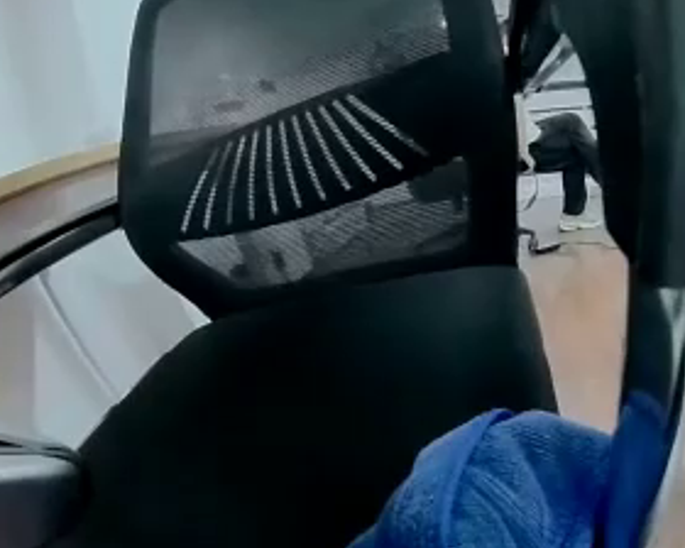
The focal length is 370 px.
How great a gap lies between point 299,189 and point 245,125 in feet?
0.34

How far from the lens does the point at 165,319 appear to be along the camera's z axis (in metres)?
1.75

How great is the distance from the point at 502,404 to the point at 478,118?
0.26 meters

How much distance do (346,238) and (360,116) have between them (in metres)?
0.14

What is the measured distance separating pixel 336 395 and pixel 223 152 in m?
0.34

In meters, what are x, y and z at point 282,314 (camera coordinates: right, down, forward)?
(-0.077, 0.050, 0.504)

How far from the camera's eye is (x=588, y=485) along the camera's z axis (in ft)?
0.28

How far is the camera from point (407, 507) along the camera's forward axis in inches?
3.77

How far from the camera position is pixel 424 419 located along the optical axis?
225 millimetres

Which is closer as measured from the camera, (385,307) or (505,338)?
(505,338)

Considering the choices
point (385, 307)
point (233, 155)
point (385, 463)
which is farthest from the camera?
point (233, 155)

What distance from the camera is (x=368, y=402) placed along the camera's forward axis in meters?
0.27

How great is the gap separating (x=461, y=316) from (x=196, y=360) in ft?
1.09

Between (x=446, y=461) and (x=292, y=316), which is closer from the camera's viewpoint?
(x=446, y=461)

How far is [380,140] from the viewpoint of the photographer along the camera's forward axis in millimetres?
394

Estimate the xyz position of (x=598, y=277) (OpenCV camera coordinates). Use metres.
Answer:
(1.005, -0.047, 1.292)

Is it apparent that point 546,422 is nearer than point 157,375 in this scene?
Yes

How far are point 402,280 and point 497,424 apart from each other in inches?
14.06

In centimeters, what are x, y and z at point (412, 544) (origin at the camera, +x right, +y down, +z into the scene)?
(1.5, 7.6, 8.7)

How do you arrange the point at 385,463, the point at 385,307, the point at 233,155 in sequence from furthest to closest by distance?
the point at 233,155, the point at 385,307, the point at 385,463

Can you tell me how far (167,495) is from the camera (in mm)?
264

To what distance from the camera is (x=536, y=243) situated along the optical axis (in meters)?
1.82

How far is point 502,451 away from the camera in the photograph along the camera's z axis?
0.10 metres
